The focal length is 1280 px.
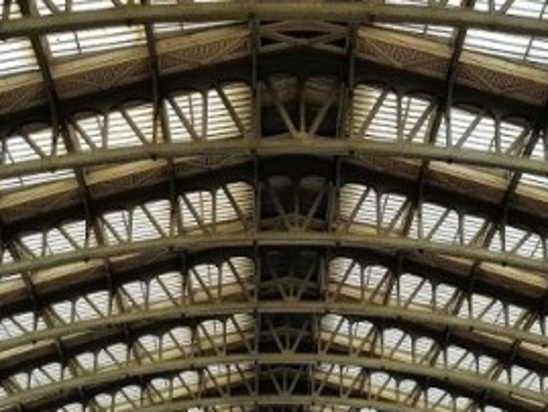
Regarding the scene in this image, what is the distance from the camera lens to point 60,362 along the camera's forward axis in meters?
46.7

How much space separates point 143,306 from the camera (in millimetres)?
40841

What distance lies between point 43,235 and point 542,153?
1460cm

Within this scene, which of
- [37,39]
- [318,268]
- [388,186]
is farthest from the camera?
[318,268]

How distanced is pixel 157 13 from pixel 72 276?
62.9 feet

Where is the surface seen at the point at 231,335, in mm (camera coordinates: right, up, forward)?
(-1648, -5044, 49952)

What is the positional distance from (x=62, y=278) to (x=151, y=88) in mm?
12857

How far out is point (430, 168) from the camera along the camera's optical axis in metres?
33.7

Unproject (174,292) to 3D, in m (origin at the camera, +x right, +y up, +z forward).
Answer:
(-3.45, -3.02, 44.75)

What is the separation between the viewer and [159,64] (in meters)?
28.9

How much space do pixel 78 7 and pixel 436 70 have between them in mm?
8147

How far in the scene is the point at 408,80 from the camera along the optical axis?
29034 mm

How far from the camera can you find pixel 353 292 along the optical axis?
149 feet

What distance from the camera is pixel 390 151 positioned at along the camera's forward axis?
91.0ft

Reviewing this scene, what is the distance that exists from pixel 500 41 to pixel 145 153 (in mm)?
8022

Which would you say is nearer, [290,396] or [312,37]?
[312,37]

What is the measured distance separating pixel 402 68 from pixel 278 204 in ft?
26.2

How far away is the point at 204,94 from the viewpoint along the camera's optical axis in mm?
30129

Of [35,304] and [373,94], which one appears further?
[35,304]

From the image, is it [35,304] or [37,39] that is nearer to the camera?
[37,39]

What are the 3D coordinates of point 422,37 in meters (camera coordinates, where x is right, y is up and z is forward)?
(3.26, 3.68, 27.86)

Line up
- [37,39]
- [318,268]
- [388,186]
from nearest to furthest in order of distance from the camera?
[37,39]
[388,186]
[318,268]

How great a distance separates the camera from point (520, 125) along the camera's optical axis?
95.6 ft
